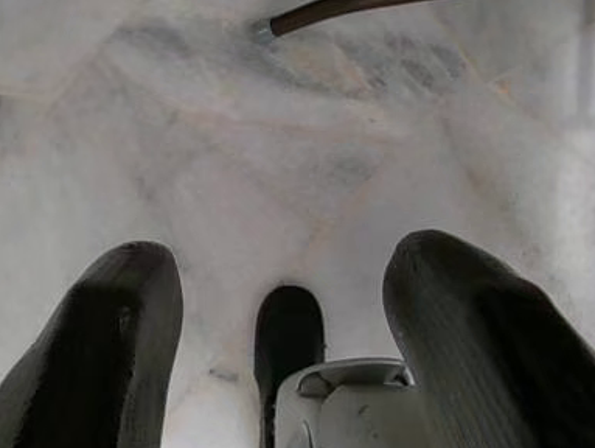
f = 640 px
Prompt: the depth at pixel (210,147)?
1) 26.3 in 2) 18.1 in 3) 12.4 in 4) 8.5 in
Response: 1) 26.3 in

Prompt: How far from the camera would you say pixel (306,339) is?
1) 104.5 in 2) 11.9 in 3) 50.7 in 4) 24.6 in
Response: 4) 24.6 in

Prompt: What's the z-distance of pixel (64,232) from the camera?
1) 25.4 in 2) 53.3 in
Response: 1) 25.4 in

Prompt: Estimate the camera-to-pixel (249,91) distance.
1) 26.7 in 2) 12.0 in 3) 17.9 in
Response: 1) 26.7 in

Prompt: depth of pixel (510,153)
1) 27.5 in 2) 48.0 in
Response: 1) 27.5 in

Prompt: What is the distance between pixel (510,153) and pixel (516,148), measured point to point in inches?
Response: 0.3 in

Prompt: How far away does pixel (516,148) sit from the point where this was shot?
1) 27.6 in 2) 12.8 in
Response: 1) 27.6 in

